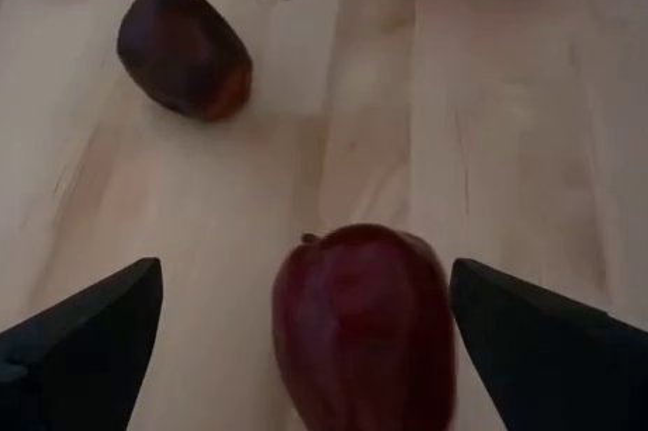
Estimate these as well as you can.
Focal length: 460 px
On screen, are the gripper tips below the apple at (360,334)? No.
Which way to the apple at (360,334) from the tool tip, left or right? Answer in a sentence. Relative to the gripper, the apple at (360,334) is on the right.
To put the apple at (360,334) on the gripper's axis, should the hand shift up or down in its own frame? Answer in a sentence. For pointing at the apple at (360,334), the required vertical shift in the end effector's frame is down.
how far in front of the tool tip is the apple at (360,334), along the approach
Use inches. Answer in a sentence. The fingertips would come level with the apple at (360,334) after a forward move of 1.6 in.
